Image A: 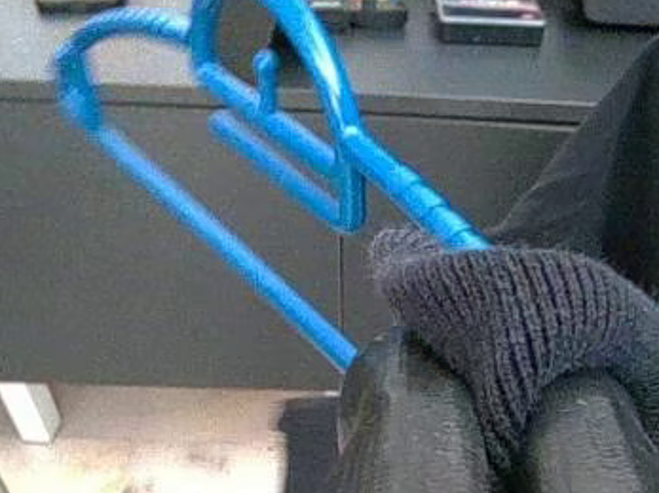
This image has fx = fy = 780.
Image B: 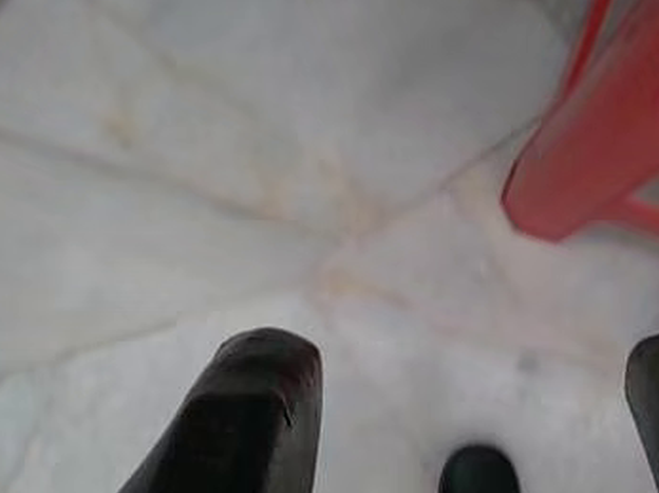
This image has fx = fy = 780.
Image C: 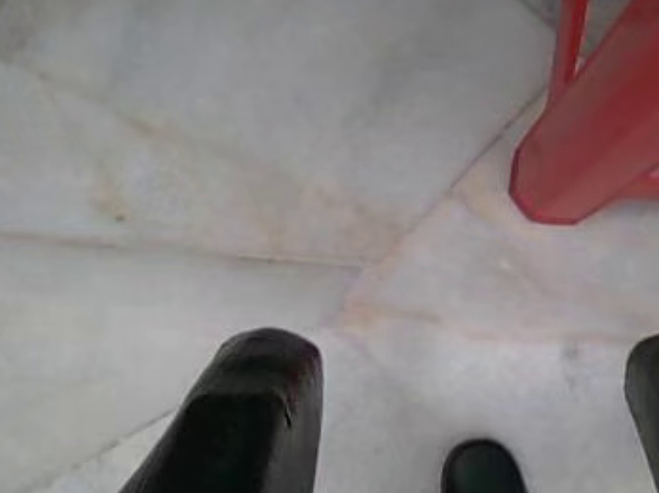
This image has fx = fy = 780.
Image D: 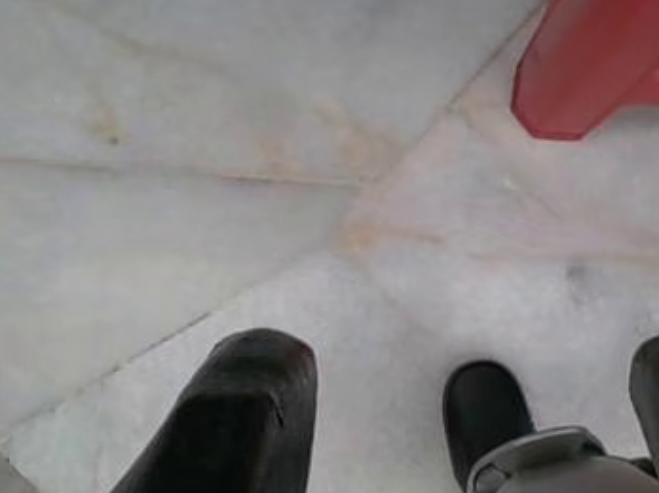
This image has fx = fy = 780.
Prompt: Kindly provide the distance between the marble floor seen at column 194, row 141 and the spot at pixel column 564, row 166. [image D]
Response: 30.9 cm.

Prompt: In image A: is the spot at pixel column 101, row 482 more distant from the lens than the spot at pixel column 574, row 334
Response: Yes.

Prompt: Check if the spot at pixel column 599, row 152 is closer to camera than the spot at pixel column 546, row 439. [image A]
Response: No.

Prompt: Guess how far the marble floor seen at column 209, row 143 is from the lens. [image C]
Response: 69.2 cm.

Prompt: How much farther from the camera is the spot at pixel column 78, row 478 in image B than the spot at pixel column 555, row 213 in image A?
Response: 29.7 cm.

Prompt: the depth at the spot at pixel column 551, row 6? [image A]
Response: 74.1 cm.

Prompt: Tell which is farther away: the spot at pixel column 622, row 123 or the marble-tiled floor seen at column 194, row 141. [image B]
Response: The marble-tiled floor seen at column 194, row 141.

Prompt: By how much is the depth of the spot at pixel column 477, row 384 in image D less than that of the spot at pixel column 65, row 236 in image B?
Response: 11.1 cm.

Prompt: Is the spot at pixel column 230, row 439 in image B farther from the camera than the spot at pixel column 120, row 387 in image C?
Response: No.

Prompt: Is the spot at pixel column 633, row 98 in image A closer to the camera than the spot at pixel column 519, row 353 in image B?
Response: Yes.

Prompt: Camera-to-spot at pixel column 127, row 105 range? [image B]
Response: 72.6 cm.

